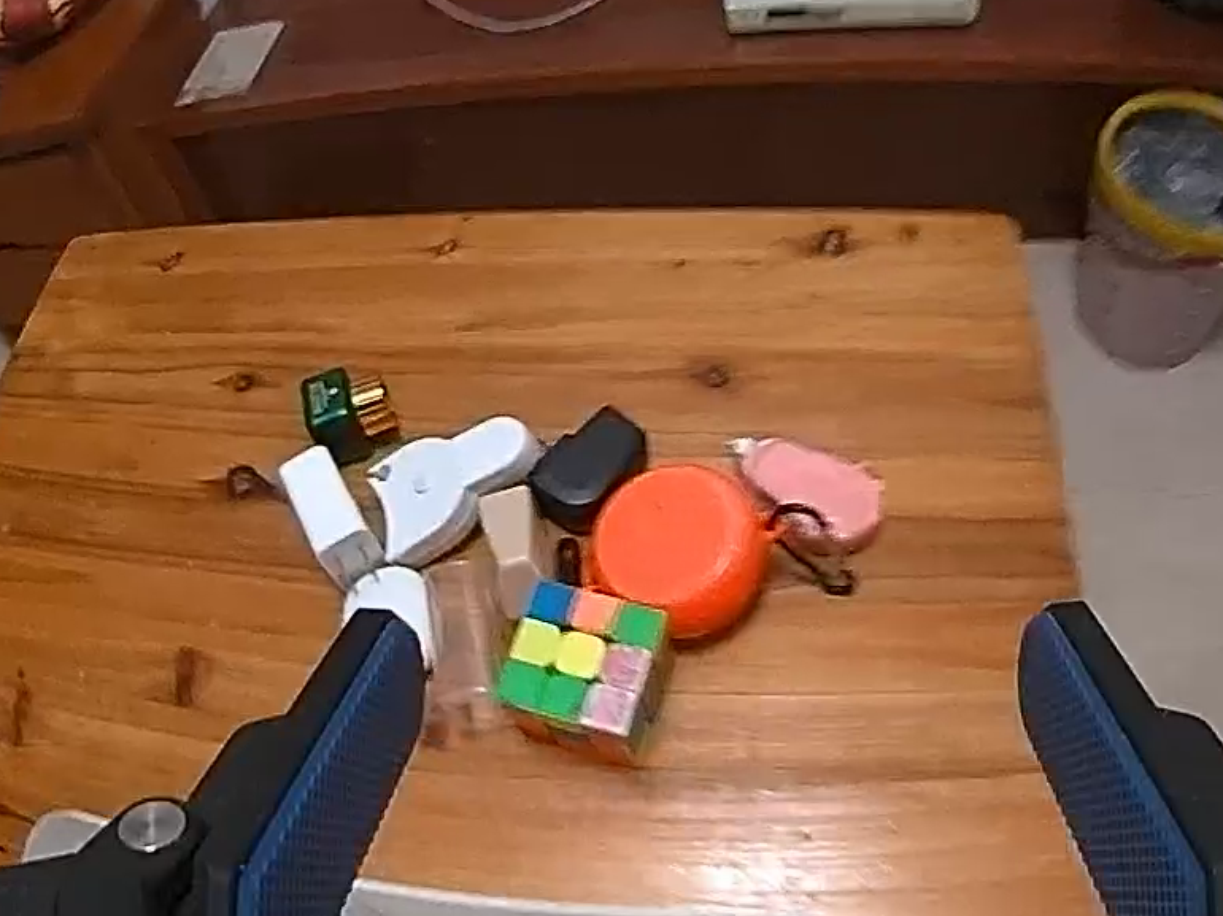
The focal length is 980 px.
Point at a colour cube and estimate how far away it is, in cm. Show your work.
Location: (582, 677)
Endpoints: (506, 649), (661, 691)
Apparent size = sqrt((661 - 506)^2 + (691 - 649)^2) = 161 px
Actual size: about 6.0 cm
Distance from the camera = focal length * actual size / apparent size = 980 * 6.0 / 161 = 36.5 cm
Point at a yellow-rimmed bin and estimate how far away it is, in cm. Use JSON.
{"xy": [1190, 181], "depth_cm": 110.1}
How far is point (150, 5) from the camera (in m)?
1.151
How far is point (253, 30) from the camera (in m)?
1.270
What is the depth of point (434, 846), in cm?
35.2
